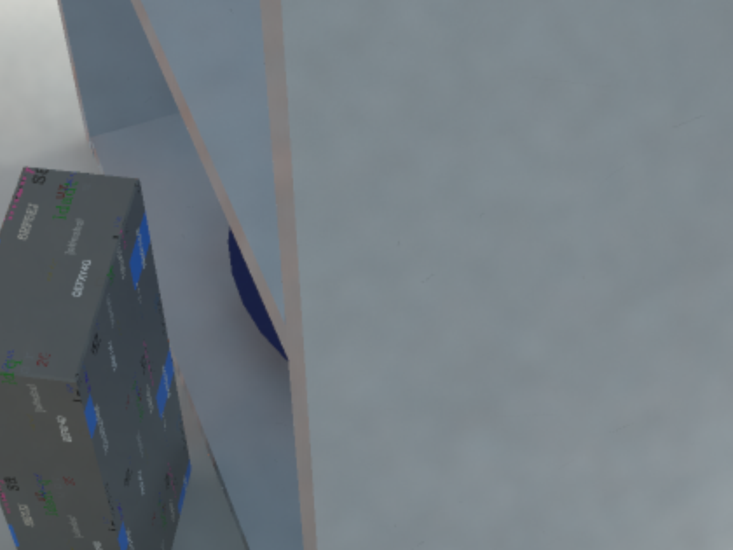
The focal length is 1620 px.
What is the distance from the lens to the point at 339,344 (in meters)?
0.397

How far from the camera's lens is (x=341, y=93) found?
1.082 feet

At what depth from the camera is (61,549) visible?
1.941 ft

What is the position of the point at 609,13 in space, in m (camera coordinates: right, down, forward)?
(0.051, -0.055, 0.342)

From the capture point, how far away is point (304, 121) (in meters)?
0.332

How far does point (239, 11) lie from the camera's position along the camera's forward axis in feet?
1.589

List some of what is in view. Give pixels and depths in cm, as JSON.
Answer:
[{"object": "box", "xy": [77, 398], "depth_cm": 50.8}]

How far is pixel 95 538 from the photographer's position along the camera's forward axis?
581 mm

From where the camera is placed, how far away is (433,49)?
330mm

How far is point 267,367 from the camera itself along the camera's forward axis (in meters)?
0.715

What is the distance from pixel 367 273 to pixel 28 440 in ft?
0.649

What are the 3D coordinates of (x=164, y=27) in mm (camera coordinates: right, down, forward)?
(-60, -74, 481)
